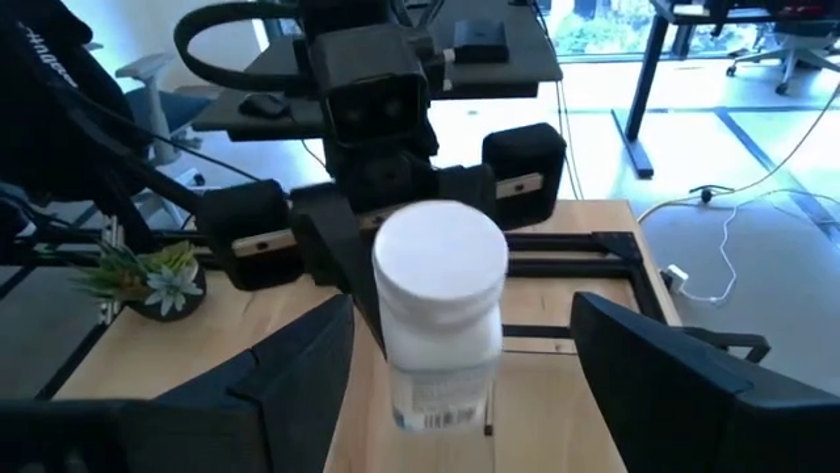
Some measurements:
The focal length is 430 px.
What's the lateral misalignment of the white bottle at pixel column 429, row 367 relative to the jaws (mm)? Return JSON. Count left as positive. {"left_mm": 10}
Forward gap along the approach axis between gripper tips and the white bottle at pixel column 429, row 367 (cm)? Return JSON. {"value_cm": 1.0}
